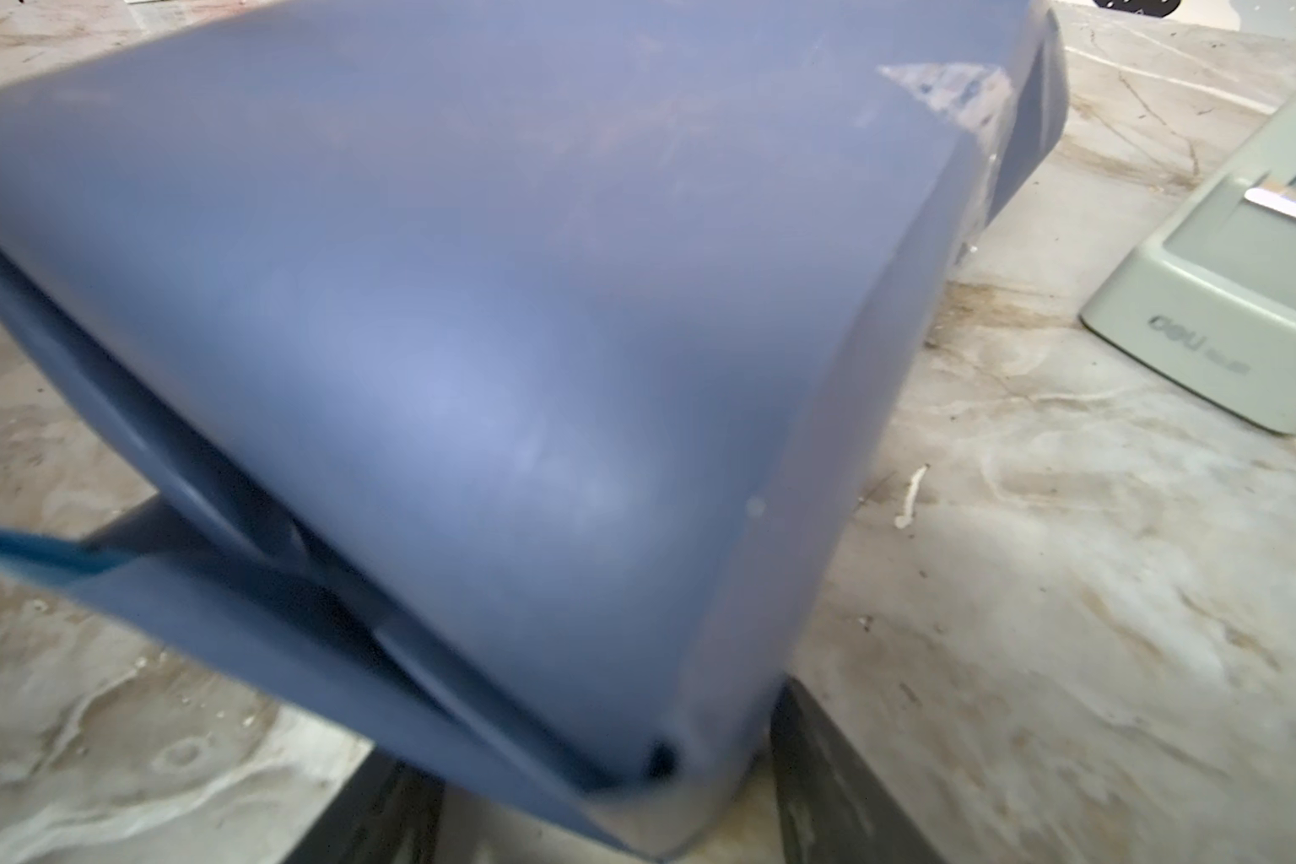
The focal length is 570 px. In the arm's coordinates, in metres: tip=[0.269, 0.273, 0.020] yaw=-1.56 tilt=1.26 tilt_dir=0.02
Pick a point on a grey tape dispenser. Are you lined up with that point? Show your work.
Grey tape dispenser: pixel (1258, 304)
Going straight down, the gripper lands at: (606, 725)
Offset right in the picture ≈ 0.152 m
Offset up in the picture ≈ 0.072 m
Picture right, in the arm's axes = (cos(yaw), sin(yaw)) = (cos(-1.56), sin(-1.56)) = (0.011, -1.000)
Picture up, in the arm's axes = (-sin(yaw), cos(yaw)) = (1.000, 0.011)
Move = offset right × picture right + offset up × picture up = 0.152 × (0.011, -1.000) + 0.072 × (1.000, 0.011) = (0.074, -0.151) m
Target = tip + move = (0.269, 0.273) + (0.074, -0.151) = (0.343, 0.122) m
Distance to move = √(0.074² + (-0.151)²) = 0.168 m
Lined up (within 0.02 m)? 0.168 ≥ 0.02, so no
